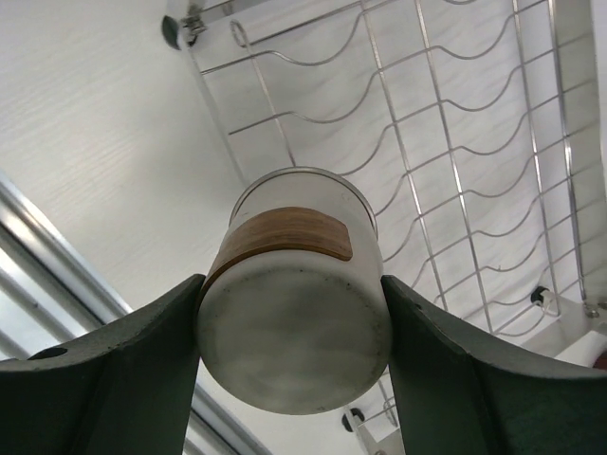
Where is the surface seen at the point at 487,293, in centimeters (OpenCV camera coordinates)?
(20.0, 6.8, 40.3)

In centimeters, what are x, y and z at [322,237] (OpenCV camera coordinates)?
(0.6, 0.2, 11.6)

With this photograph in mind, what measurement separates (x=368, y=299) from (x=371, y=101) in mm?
237

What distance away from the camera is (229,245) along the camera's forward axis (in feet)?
0.405

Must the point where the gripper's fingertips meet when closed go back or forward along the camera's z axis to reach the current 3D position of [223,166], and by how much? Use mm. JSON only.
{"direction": "forward", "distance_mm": 130}

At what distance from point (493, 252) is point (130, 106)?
14.33 inches

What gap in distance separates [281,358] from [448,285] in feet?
0.998

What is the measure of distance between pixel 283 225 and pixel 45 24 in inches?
8.64

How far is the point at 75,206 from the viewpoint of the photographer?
251 mm

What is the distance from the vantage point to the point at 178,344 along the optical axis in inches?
4.09

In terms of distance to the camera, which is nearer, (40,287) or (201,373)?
(40,287)

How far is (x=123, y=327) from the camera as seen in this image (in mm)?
90

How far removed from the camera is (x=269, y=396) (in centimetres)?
12.4

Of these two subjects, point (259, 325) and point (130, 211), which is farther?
point (130, 211)

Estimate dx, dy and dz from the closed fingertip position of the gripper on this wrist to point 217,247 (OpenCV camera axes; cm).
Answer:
(-6.3, -0.7, 14.2)

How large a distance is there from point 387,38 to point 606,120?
192mm

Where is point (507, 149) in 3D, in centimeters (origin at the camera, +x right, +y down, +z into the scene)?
(20.1, -8.0, 36.3)

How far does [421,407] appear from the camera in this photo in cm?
9.2

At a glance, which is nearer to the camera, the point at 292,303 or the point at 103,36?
the point at 292,303

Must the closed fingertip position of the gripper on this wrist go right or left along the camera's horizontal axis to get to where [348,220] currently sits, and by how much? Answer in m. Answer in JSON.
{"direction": "right", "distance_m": 0.021}

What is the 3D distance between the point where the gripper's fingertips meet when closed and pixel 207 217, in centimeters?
15.4

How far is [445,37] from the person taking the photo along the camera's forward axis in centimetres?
31.4

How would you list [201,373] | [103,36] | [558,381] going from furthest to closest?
[201,373]
[103,36]
[558,381]

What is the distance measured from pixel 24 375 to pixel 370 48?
0.310 metres

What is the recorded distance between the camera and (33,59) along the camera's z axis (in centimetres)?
22.5

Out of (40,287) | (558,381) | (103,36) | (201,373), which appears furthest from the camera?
(201,373)

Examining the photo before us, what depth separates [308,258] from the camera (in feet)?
0.349
